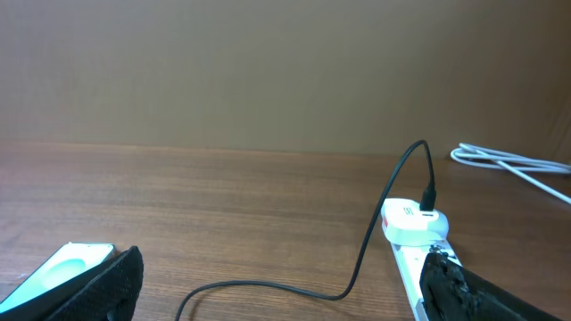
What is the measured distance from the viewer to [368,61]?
54.8 cm

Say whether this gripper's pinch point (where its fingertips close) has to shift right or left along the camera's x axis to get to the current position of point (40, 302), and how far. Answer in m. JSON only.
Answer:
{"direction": "left", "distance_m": 0.050}

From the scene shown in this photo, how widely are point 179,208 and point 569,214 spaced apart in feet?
1.951

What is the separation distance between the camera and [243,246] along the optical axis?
370 mm

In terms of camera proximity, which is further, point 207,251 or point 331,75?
point 331,75

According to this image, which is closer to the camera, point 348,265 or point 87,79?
point 348,265

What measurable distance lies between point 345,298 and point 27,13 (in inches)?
29.39

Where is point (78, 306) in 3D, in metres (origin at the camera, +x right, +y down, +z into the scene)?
(-0.047, 0.034, 0.066)

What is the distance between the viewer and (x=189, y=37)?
551 millimetres

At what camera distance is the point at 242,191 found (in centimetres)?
49.0

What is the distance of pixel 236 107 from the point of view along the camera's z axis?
60.6cm

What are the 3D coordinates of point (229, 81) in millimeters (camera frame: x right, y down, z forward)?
(-107, -158, 584)

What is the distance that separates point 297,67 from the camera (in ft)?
1.843

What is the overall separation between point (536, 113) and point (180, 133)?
73.4cm

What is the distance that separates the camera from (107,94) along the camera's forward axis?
614 millimetres

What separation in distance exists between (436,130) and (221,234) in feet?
1.578

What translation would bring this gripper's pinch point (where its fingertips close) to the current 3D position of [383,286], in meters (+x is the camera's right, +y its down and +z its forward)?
(0.110, 0.104, 0.219)

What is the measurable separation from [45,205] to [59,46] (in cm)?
33.6

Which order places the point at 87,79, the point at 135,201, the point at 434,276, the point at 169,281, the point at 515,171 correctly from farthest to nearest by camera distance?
the point at 87,79, the point at 515,171, the point at 135,201, the point at 169,281, the point at 434,276

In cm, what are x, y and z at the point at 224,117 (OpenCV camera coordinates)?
(-12.4, -9.1, 61.7)

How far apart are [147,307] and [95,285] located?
0.862 ft

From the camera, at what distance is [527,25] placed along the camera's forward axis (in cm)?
50.1

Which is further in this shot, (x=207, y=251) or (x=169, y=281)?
(x=207, y=251)

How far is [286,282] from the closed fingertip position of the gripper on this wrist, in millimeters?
246

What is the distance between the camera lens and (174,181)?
1.706ft

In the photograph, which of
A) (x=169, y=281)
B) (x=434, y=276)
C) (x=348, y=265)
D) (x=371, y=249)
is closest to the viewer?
(x=434, y=276)

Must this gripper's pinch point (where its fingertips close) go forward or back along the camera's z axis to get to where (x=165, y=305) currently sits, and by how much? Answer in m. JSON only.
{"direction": "forward", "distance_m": 0.196}
